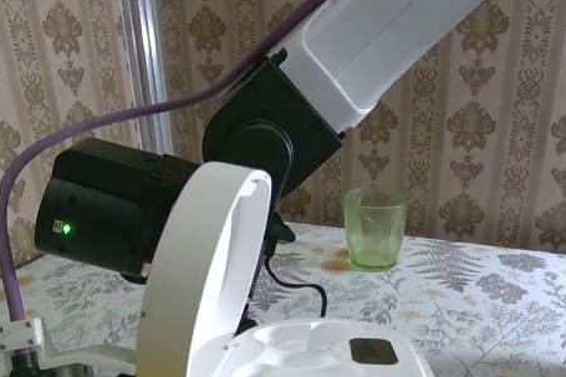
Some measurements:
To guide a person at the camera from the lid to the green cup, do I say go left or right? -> right
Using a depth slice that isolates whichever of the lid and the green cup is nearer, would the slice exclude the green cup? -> yes
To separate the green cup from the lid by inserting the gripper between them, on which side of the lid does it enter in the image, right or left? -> right
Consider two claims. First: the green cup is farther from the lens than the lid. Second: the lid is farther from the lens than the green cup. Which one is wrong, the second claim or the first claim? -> the second claim
